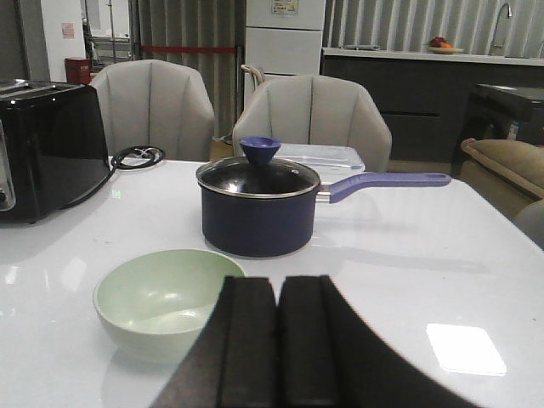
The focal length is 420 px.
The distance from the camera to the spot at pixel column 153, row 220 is 0.63 m.
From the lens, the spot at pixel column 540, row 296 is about 0.50 m away.
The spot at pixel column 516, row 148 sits 1.54 m from the camera.
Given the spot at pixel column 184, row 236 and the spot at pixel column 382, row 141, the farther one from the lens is the spot at pixel column 382, row 141.
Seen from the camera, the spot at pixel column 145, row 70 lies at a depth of 1.48 m.
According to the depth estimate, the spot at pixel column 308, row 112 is 1.53 m from the camera.
